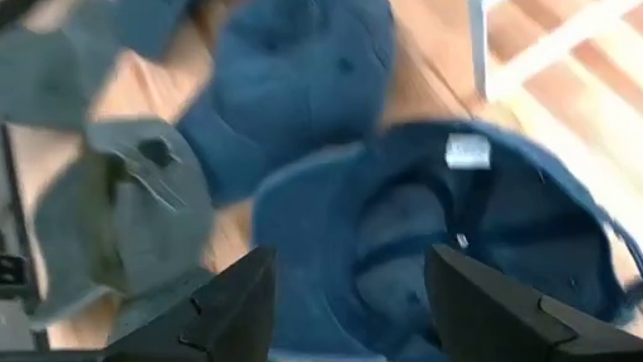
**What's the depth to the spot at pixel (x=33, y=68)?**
Estimated at 48.0 cm.

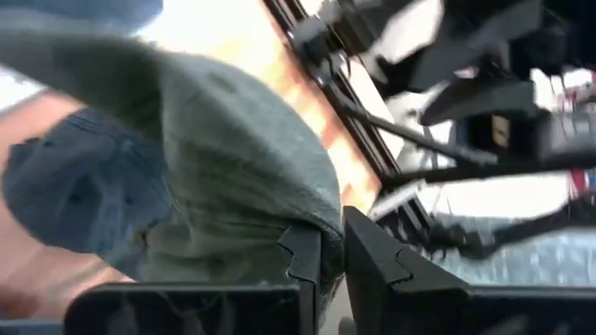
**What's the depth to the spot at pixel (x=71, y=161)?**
Estimated at 28.9 cm.

